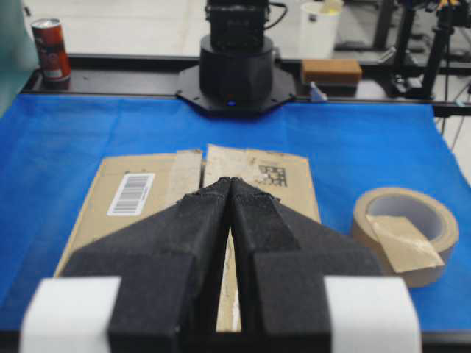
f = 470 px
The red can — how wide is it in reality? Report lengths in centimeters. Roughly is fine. Around 5 cm
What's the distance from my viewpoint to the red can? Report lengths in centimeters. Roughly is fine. Around 89 cm
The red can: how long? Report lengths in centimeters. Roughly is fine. Around 12 cm
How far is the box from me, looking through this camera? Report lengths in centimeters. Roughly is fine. Around 41 cm
